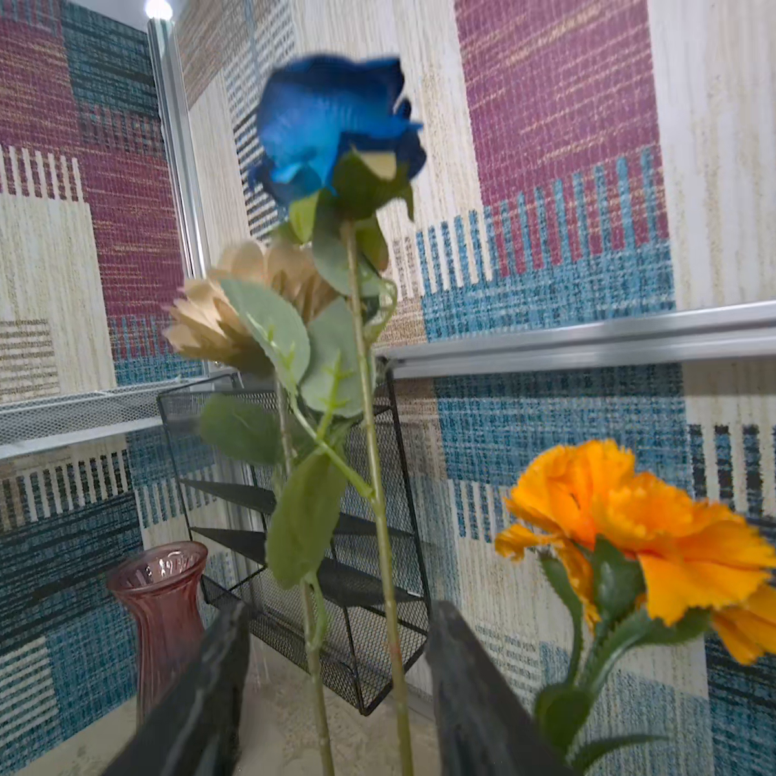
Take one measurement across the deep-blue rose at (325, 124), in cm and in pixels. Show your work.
Physical span: about 5.7 cm
Edge pixels: (259, 139), (411, 106)
Span in the image = sqrt((411 - 259)^2 + (139 - 106)^2) = 156 px
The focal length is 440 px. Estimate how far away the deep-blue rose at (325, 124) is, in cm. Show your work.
Depth = focal length * physical span / span in the image = 440 * 5.7 / 156 = 16.1 cm
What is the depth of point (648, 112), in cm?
30.5
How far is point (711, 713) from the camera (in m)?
0.340
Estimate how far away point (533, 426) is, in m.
0.409
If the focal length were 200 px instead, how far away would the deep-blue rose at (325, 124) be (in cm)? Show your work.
Depth = focal length * physical span / span in the image = 200 * 5.7 / 156 = 7.3 cm
